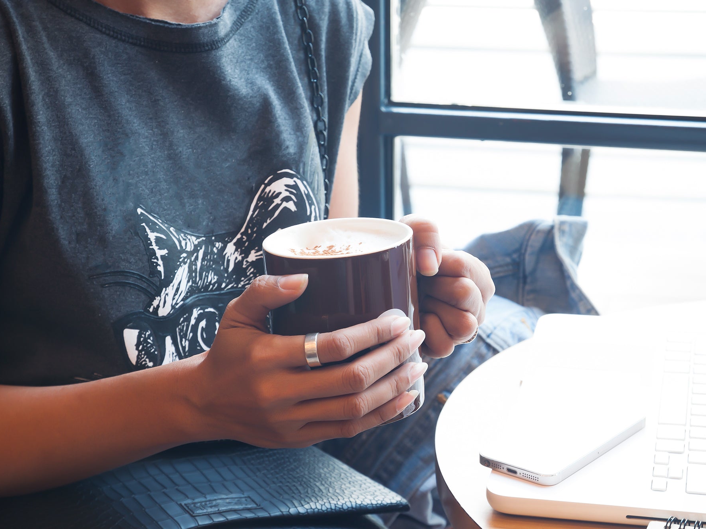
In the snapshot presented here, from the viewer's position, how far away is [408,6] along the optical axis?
5.11 feet

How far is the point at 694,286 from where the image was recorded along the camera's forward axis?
1.55 metres

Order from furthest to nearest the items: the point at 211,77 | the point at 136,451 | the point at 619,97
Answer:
the point at 619,97 → the point at 211,77 → the point at 136,451

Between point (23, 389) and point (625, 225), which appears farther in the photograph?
point (625, 225)

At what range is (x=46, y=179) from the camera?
2.23ft

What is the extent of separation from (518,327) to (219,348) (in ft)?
2.68

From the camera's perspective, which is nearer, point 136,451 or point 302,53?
point 136,451

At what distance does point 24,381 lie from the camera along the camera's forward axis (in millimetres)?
752

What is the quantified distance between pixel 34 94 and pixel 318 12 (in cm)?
43

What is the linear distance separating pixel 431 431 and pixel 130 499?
645 millimetres

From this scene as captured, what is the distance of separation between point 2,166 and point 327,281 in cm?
39

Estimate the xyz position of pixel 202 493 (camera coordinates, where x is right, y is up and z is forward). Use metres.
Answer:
(-0.16, -0.24, 0.69)

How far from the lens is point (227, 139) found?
32.8 inches

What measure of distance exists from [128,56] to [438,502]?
3.14ft

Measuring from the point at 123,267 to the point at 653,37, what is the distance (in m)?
1.24

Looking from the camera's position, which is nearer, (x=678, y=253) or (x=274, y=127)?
(x=274, y=127)

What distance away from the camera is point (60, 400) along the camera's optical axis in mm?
675

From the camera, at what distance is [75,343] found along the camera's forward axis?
0.75 m

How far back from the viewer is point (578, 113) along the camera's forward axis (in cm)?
145

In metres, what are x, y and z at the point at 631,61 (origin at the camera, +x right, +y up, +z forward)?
(0.61, 0.45, 1.45)

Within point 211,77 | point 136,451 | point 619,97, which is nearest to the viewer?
point 136,451

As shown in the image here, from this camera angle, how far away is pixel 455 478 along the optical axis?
0.62 m

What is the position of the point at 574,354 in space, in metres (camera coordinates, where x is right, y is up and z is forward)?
(0.25, -0.10, 0.76)
